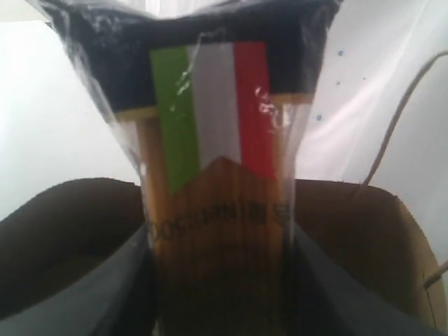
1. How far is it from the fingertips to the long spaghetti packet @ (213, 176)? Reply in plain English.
The Euclidean distance from the gripper fingertips to the long spaghetti packet @ (213, 176) is 45 mm.
